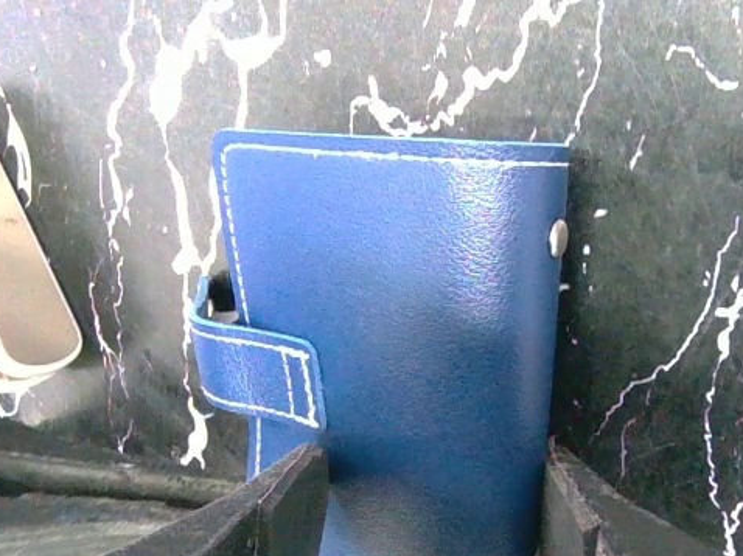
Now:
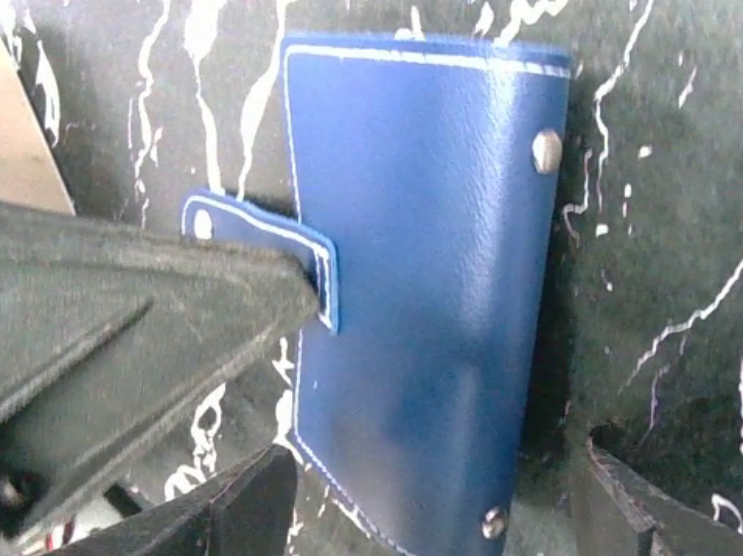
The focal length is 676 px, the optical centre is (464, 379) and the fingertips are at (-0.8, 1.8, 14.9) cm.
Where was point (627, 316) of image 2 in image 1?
[592, 369]
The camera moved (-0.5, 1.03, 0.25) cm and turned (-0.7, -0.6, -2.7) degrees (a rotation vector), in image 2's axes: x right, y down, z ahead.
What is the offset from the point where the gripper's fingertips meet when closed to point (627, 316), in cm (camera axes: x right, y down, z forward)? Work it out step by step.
Match in image 1: (592, 369)
Lens distortion: small
With the camera's turn undone = (592, 369) rotated by (0.7, 0.6, 2.7) degrees = (600, 367)
Shift in y = 367 − 316 = 51 px
Pixels from centre = 367 − 379 = -12 px
Depth = (focal length × move down − pixels from centre × move ahead) ÷ shift = (676 × 1.03 − (-12) × 0.25) ÷ 51 = (696.28 − (-3)) ÷ 51 = 699.28 ÷ 51 = 13.7 cm
Right of the camera = (x − centre x) × depth ÷ focal length = (627 − 464) × 13.7 ÷ 676 = 3.3 cm
Down from the camera = (y − centre y) × depth ÷ focal length = (316 − 379) × 13.7 ÷ 676 = -1.3 cm
Offset = (right, down, depth) − fingertips = (3.3, -1.3, 13.7) − (-0.8, 1.8, 14.9) = (4.1, -3.1, -1.2) cm
Between the fingers? no
